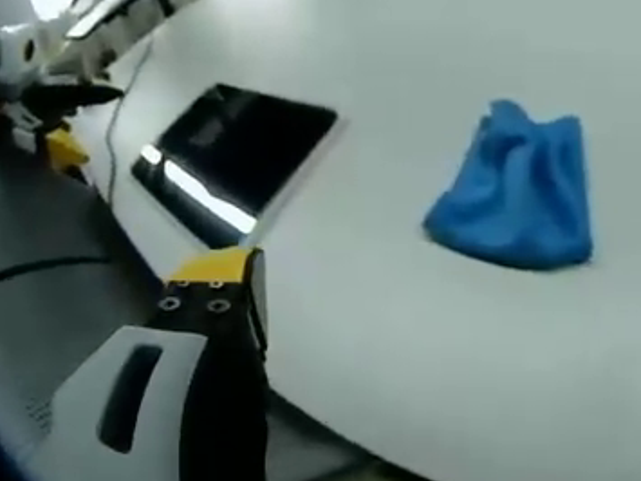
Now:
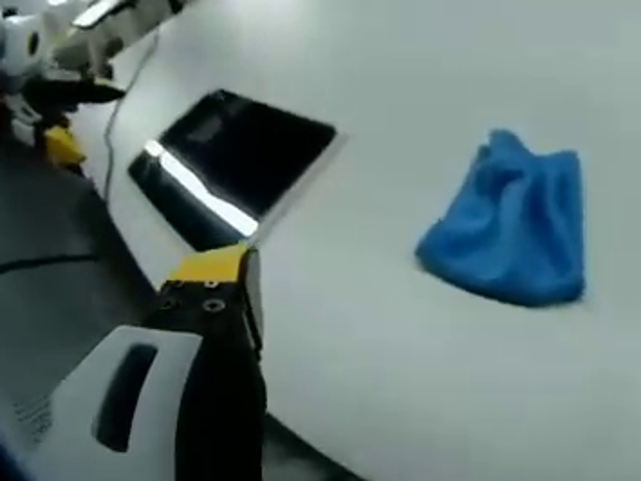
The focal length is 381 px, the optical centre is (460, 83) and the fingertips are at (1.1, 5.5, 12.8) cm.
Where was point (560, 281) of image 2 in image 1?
[569, 242]
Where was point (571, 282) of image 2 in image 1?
[579, 244]
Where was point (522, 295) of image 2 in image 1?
[532, 259]
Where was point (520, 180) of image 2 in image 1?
[523, 146]
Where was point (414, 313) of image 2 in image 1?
[423, 286]
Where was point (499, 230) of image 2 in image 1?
[505, 196]
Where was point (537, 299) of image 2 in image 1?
[546, 262]
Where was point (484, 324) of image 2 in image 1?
[491, 294]
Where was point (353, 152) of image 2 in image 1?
[355, 136]
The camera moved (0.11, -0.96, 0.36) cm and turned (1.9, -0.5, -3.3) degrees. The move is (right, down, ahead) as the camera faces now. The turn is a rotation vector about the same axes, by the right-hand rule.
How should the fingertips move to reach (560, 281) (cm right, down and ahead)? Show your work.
Same point in image 1: (569, 242)
Lens distortion: too large to triangulate
Estimated depth ≈ 17.6 cm
Right of the camera ≈ 5.3 cm
Down from the camera ≈ 10.4 cm
Offset = (right, down, depth) − fingertips = (5.3, 10.4, 17.6) − (1.1, 5.5, 12.8) = (4.2, 4.9, 4.8) cm
Between the fingers? no
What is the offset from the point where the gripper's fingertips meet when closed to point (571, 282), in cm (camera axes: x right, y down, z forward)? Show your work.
Same point in image 1: (579, 244)
Lens distortion: too large to triangulate
Estimated depth ≈ 17.4 cm
Right of the camera ≈ 5.8 cm
Down from the camera ≈ 10.4 cm
Offset = (right, down, depth) − fingertips = (5.8, 10.4, 17.4) − (1.1, 5.5, 12.8) = (4.7, 4.9, 4.6) cm
Between the fingers? no
